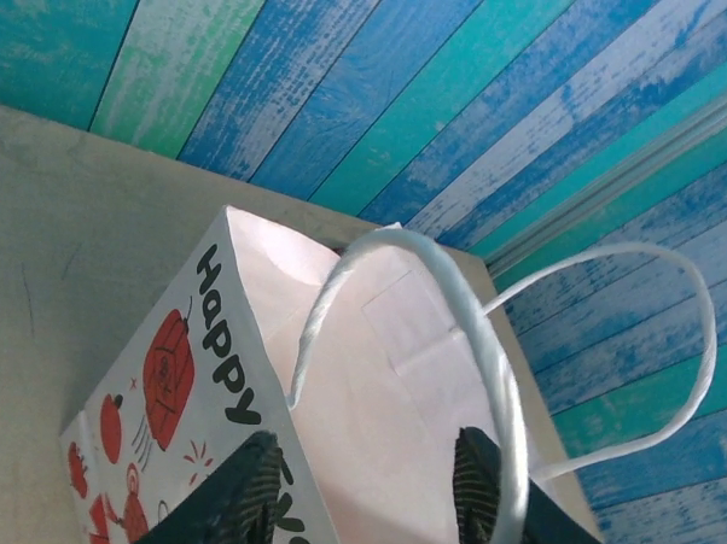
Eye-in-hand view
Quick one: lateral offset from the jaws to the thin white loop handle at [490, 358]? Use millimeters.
19mm to the right.
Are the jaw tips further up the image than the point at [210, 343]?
No.
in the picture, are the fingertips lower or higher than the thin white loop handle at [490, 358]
Lower.
